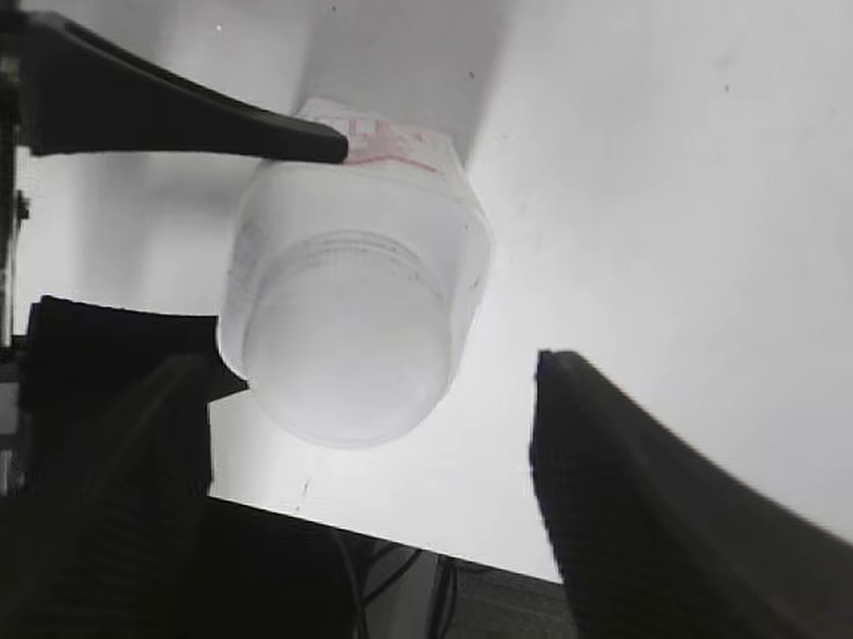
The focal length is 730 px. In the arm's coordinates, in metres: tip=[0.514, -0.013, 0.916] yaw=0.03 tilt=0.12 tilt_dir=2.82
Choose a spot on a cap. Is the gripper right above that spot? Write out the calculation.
Cap: at (344, 356)
Going straight down, the gripper lands at: (378, 371)
Error right in the picture ≈ -0.007 m
Error up in the picture ≈ 0.003 m
Picture right, in the arm's axes = (cos(yaw), sin(yaw)) = (cos(0.03), sin(0.03)) = (1.000, 0.030)
Picture up, in the arm's axes = (-sin(yaw), cos(yaw)) = (-0.030, 1.000)
Move = error right × picture right + error up × picture up = -0.007 × (1.000, 0.030) + 0.003 × (-0.030, 1.000) = (-0.007, 0.003) m
Goal = tip + move = (0.514, -0.013) + (-0.007, 0.003) = (0.507, -0.010) m
Length of the move = √((-0.007)² + 0.003²) = 0.008 m
Lined up (within 0.02 m)? 0.008 < 0.02, so yes
